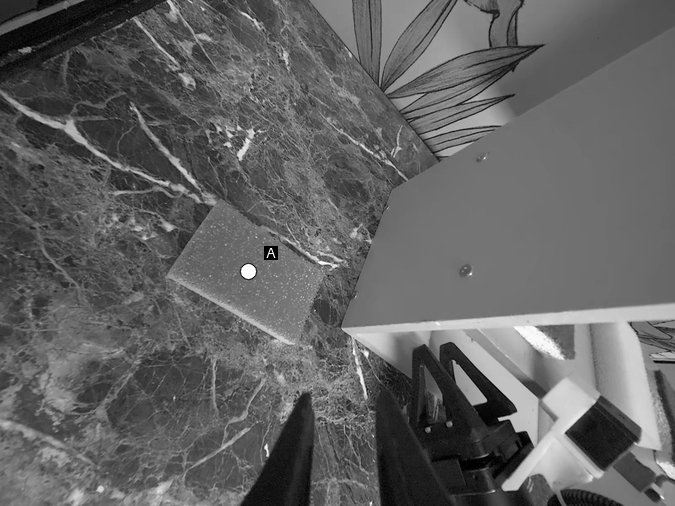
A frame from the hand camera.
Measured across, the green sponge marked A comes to 67 mm.
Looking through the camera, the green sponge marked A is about 235 mm away.
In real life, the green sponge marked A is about 113 mm long.
